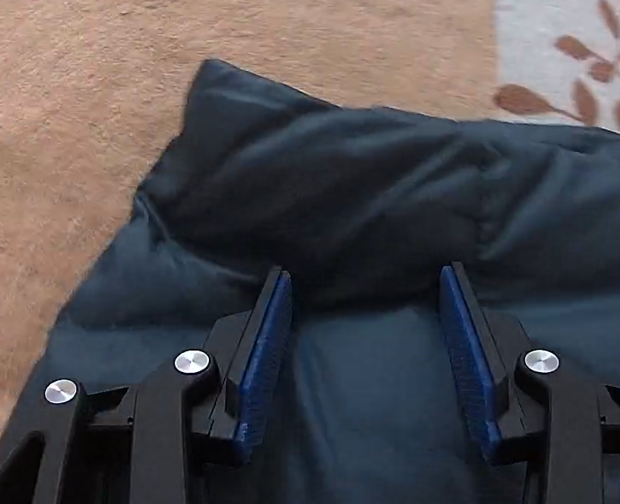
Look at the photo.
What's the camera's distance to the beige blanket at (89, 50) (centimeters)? 16.4
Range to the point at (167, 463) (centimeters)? 6.7
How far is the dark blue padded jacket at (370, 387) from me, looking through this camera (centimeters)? 13.4
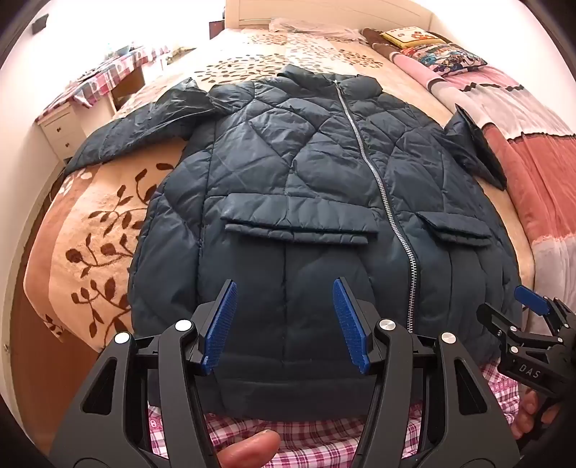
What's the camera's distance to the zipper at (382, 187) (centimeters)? 24.3
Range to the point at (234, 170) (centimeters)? 22.6
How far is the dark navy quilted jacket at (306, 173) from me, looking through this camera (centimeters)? 23.6
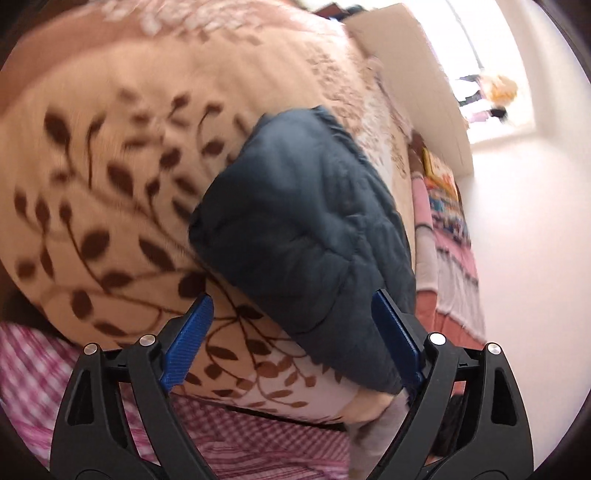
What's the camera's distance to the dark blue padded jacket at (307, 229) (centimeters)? 16.6
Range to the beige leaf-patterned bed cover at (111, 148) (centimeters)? 11.1
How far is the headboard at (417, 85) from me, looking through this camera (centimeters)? 126.6
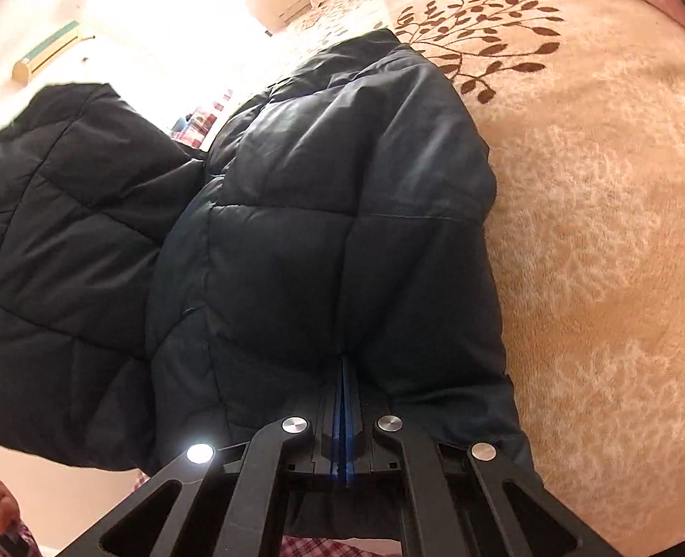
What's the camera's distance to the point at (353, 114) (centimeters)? 11.8
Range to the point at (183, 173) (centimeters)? 18.5
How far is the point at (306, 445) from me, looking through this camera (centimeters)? 7.2
